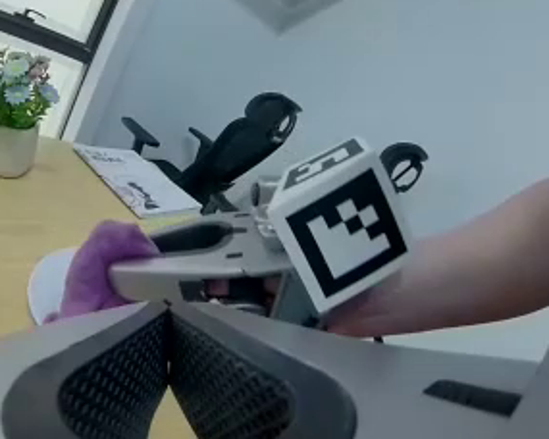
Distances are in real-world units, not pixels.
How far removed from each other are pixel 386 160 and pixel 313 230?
3.081ft

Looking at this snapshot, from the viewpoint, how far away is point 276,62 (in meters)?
1.819

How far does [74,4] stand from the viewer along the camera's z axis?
1045 mm

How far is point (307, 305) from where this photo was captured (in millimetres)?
172

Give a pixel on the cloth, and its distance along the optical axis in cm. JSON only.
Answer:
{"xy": [106, 251], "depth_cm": 18.4}

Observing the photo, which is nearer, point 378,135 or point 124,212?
point 124,212

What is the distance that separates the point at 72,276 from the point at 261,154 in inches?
47.67

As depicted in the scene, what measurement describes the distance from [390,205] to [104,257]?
0.595 feet

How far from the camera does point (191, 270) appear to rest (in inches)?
6.75

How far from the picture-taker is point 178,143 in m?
1.730

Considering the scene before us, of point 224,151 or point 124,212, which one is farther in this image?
point 224,151

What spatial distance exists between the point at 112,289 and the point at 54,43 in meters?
1.676

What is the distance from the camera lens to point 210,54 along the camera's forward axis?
1.544 meters

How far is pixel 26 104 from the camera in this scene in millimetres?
274

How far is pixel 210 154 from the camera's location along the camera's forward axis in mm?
1133

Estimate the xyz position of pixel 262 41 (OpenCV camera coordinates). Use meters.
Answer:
(-0.012, -1.174, 1.761)

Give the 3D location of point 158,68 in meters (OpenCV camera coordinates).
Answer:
(-0.590, -0.824, 1.355)

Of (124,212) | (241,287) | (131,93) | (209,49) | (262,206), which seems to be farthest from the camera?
(209,49)
